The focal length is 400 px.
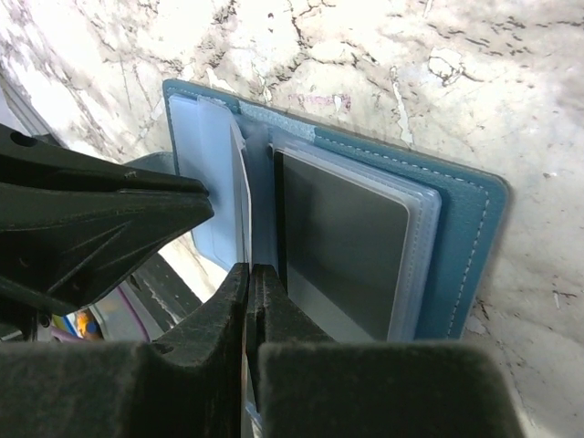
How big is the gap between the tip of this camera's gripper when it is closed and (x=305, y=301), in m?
0.028

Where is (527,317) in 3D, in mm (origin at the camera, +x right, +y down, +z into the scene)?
(61, 25, 105)

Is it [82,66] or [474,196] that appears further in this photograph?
[82,66]

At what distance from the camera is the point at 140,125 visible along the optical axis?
24.2 centimetres

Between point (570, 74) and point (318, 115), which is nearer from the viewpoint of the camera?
point (570, 74)

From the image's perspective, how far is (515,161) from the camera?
0.092 meters

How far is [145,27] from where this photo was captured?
0.617 feet

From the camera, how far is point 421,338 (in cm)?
12.8

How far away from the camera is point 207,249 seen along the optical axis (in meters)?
0.221

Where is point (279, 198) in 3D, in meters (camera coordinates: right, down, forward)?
(-0.005, -0.008, 0.148)

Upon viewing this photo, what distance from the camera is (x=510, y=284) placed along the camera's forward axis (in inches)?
4.12

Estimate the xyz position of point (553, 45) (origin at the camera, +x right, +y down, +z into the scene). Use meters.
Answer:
(0.050, -0.033, 0.078)

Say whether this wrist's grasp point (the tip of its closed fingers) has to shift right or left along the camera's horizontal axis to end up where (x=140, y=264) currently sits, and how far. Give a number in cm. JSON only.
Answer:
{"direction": "left", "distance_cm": 5.9}

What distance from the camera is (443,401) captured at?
0.102 feet

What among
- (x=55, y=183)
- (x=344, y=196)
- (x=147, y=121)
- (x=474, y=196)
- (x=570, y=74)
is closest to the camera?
(x=570, y=74)

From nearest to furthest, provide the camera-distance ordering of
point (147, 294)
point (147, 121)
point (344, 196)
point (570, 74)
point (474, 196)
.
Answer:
point (570, 74) < point (474, 196) < point (344, 196) < point (147, 121) < point (147, 294)

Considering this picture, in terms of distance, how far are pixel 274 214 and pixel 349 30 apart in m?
0.070

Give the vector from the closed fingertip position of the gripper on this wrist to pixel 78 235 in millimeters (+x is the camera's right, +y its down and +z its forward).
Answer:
(-74, -12, 11)

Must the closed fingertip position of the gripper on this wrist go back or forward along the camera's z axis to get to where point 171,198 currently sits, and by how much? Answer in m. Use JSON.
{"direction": "forward", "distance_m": 0.023}

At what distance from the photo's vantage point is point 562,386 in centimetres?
10.6

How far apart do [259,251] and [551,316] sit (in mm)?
95

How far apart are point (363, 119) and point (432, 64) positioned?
0.026m

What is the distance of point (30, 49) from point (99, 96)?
0.528 ft

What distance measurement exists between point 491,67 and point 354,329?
0.095m

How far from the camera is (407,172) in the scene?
111mm

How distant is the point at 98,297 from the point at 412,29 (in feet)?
0.559

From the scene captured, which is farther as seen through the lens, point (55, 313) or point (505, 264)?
point (55, 313)
